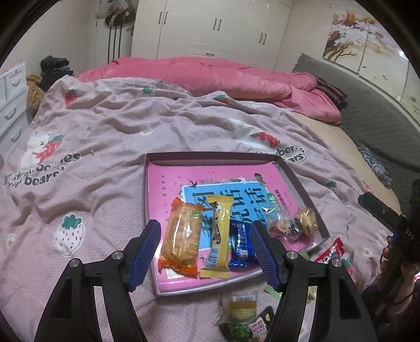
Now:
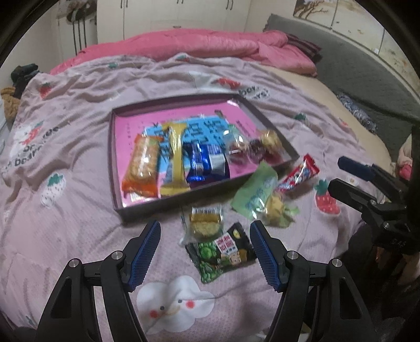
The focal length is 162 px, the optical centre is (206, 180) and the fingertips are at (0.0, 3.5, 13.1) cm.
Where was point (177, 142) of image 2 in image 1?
[225, 225]
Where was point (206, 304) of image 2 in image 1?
out of view
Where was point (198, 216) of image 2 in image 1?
[238, 304]
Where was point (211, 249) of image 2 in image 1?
[245, 331]
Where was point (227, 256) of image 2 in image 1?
[257, 335]
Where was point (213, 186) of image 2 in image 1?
[254, 275]
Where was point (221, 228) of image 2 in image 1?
[255, 312]
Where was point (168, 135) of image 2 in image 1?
[215, 212]
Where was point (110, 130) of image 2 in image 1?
[144, 183]
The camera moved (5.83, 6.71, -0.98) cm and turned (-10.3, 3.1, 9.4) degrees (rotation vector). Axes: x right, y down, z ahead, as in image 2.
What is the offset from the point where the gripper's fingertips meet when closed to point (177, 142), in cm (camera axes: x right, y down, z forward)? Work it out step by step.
Match in image 1: (225, 225)
Lens distortion: small
With the camera's turn undone = (225, 225) rotated by (10.3, -3.1, -9.4) degrees = (220, 192)
Disparity in y = 192 − 142 = 50 px
Pixels from centre = 192 − 180 = 12 px
Depth = (focal length × move down − pixels from centre × move ahead) / disparity = (162 × 6.71 − 12 × (-0.98)) / 50 = (1087.02 − (-11.76)) / 50 = 1098.78 / 50 = 22.0 cm
Right of the camera ≈ -4.1 cm
Down from the camera ≈ -5.2 cm
Offset = (right, down, depth) − fingertips = (-4.1, -5.2, 22.0) − (0.0, 3.5, 13.1) = (-4.1, -8.7, 8.9) cm
Between the fingers? no
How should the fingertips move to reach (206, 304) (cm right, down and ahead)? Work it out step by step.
Match in image 1: out of view, so can't triangulate
Depth by eye ≈ 14.2 cm
Right of the camera ≈ 0.0 cm
Down from the camera ≈ 13.7 cm
Offset = (right, down, depth) − fingertips = (0.0, 13.7, 14.2) − (0.0, 3.5, 13.1) = (0.0, 10.2, 1.1) cm
Between the fingers? no
